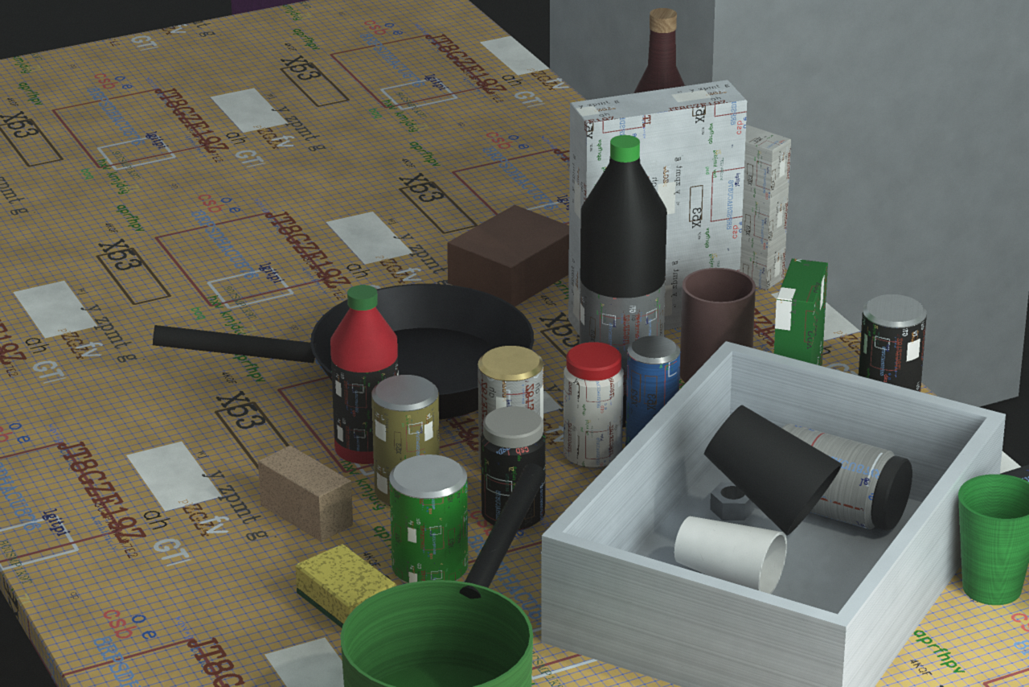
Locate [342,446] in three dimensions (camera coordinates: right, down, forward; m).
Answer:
(-0.176, 0.106, 2.975)

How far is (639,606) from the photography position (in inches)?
103.44

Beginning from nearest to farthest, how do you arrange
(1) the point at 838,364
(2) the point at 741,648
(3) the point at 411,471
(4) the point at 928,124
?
(2) the point at 741,648 → (3) the point at 411,471 → (1) the point at 838,364 → (4) the point at 928,124

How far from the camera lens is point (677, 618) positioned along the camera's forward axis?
8.570ft

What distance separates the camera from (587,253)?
2955 mm

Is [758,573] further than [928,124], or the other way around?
[928,124]

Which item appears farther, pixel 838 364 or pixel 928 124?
pixel 928 124

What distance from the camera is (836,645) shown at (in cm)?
253.7

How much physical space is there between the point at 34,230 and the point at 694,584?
45.60 inches

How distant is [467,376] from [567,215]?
0.395 metres

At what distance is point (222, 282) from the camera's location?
10.847 feet

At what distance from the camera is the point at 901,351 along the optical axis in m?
2.993

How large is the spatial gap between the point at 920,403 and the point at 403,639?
1.905 feet

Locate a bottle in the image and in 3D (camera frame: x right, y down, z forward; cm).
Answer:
(359, 372), at (-15.6, 3.0, 291.9)

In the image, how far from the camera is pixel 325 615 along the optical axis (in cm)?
274.2

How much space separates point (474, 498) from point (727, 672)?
0.409 m

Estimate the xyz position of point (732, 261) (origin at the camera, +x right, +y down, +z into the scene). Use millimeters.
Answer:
(240, -90, 3193)

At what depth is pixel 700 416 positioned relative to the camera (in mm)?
2898
